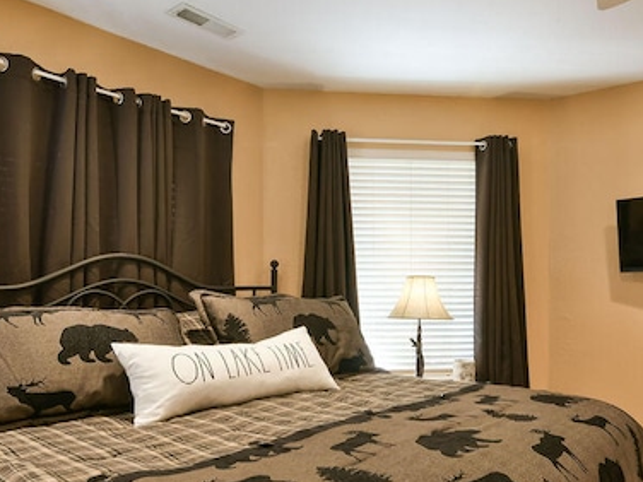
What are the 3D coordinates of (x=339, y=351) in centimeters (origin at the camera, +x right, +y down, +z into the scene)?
(9, 53, 253)

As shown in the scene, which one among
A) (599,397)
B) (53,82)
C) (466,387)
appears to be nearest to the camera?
(466,387)

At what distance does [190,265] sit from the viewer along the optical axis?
304 centimetres

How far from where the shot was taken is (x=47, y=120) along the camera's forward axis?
8.29ft

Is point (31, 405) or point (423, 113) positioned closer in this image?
point (31, 405)

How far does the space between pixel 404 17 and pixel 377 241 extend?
146cm

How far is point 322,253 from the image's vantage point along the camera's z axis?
11.2 ft

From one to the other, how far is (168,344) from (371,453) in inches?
42.2

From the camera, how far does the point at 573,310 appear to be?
3.51 meters

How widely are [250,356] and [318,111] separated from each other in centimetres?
210

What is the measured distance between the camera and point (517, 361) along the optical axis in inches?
133

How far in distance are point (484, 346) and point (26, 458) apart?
2757 millimetres

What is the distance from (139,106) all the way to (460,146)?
6.67 feet

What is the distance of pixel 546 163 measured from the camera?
369 cm

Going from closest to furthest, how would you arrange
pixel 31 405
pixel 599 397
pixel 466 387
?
pixel 31 405, pixel 466 387, pixel 599 397

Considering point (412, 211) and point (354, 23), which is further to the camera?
point (412, 211)

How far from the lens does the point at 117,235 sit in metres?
2.75

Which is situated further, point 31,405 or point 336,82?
point 336,82

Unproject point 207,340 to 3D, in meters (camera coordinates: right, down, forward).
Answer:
(-0.49, 0.44, 2.35)

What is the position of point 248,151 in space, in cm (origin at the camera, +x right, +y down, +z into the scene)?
(-45, -56, 351)

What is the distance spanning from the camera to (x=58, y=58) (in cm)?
265

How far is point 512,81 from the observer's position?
133 inches

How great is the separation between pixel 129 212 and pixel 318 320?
3.57 ft
